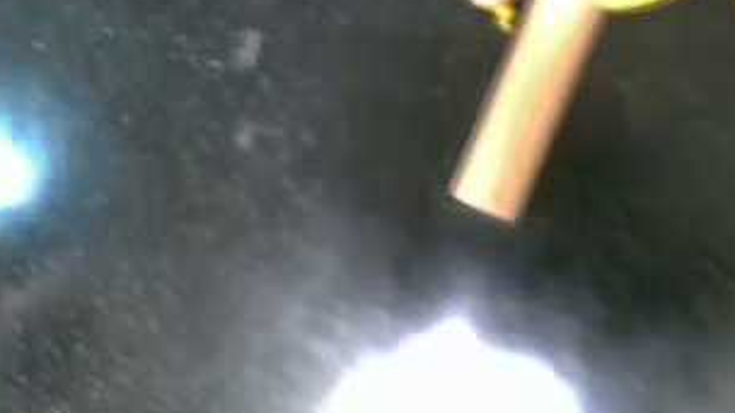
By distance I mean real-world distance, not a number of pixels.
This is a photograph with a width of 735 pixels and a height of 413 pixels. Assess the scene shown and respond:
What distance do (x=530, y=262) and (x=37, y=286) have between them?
142 millimetres

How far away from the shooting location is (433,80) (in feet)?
0.649

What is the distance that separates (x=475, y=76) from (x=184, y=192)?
8.4 cm

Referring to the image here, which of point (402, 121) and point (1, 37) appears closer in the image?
point (402, 121)

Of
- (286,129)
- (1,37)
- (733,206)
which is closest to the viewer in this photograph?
(733,206)

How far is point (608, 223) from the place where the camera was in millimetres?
189

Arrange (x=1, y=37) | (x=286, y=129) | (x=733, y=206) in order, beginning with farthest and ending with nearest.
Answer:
(x=1, y=37), (x=286, y=129), (x=733, y=206)

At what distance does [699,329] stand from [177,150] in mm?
139

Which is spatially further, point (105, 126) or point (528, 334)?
point (105, 126)

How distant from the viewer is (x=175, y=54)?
215mm

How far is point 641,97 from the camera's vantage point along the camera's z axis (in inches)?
7.33

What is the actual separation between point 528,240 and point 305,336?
6.3 centimetres

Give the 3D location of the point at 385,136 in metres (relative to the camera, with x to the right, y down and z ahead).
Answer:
(0.004, -0.018, 0.201)

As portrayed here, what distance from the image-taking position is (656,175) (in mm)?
186

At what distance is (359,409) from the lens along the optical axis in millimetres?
207

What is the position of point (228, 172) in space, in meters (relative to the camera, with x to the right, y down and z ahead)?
(-0.038, -0.009, 0.212)

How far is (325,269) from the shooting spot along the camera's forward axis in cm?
20.7

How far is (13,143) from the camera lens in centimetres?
22.9

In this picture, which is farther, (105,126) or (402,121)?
(105,126)

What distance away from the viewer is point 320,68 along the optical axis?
0.672ft

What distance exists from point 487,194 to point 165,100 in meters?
0.094

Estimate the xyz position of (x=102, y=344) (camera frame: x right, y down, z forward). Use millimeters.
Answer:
(-77, 40, 225)
